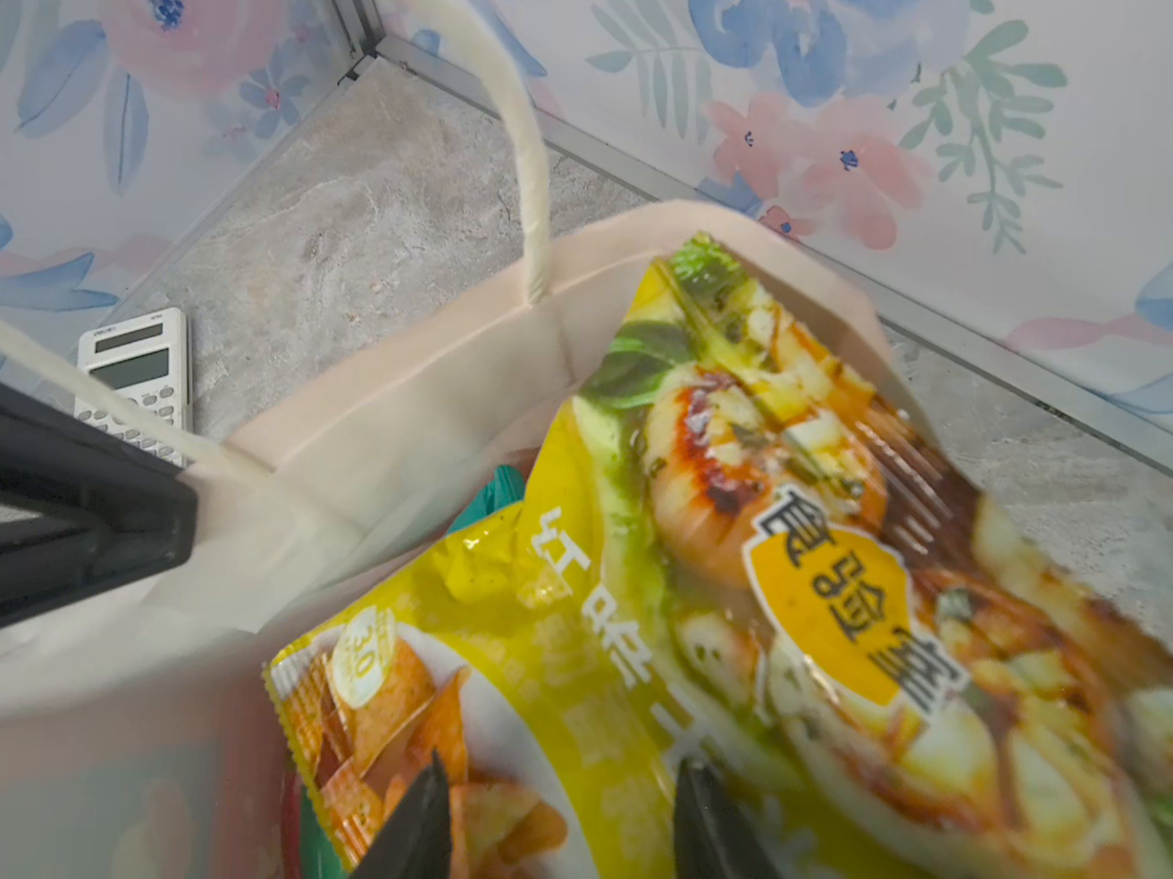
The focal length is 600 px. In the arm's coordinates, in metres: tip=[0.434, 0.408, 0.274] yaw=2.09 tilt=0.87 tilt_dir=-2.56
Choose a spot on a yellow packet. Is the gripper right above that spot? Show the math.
Yellow packet: pixel (569, 664)
Where the gripper would land: (556, 800)
Offset right in the picture: about 0.002 m
Offset up in the picture: about 0.020 m
Picture right, in the arm's axes = (cos(yaw), sin(yaw)) = (cos(2.09), sin(2.09)) = (-0.496, 0.868)
Picture up, in the arm's axes = (-sin(yaw), cos(yaw)) = (-0.868, -0.496)
Move = offset right * picture right + offset up * picture up = 0.002 * (-0.496, 0.868) + 0.020 * (-0.868, -0.496) = (-0.018, -0.008) m
Goal = tip + move = (0.434, 0.408) + (-0.018, -0.008) = (0.416, 0.400) m
Length of the move = sqrt((-0.018)^2 + (-0.008)^2) = 0.01970 m
Lined up (within 0.02 m)? 0.01970 < 0.02, so yes
